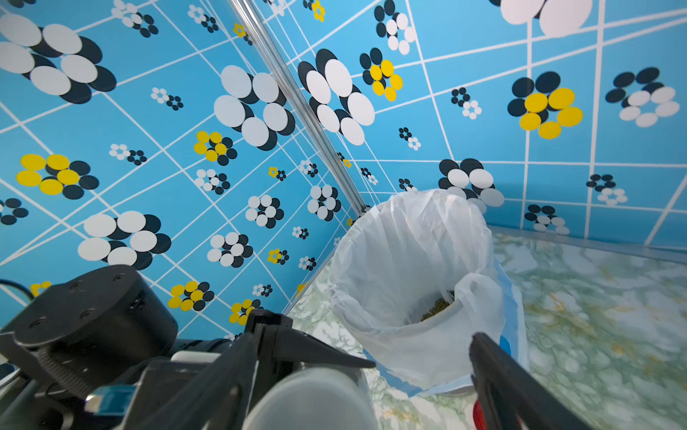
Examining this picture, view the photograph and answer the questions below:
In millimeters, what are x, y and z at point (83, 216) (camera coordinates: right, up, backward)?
(-562, -13, -492)

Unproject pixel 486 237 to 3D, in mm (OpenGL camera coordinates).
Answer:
(155, -31, -288)

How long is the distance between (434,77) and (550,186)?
1.060 ft

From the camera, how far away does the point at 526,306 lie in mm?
466

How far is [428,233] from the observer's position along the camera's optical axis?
1.434ft

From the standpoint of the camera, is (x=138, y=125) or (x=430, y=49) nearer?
(x=430, y=49)

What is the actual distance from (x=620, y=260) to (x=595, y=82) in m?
0.314

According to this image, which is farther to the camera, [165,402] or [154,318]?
[154,318]

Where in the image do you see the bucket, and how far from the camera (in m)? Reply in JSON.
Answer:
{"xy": [408, 230], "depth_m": 0.448}

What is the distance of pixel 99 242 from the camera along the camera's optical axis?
0.511 metres

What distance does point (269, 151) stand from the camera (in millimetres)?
740

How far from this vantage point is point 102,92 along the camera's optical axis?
491mm

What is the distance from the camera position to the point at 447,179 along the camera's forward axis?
25.70 inches

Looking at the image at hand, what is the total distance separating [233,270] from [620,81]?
0.888 metres

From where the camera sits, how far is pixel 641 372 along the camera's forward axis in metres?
0.342

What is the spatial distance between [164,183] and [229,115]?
0.230 m

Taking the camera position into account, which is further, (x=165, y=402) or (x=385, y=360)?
(x=385, y=360)

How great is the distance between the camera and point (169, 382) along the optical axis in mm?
101

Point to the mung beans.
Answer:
[438,306]
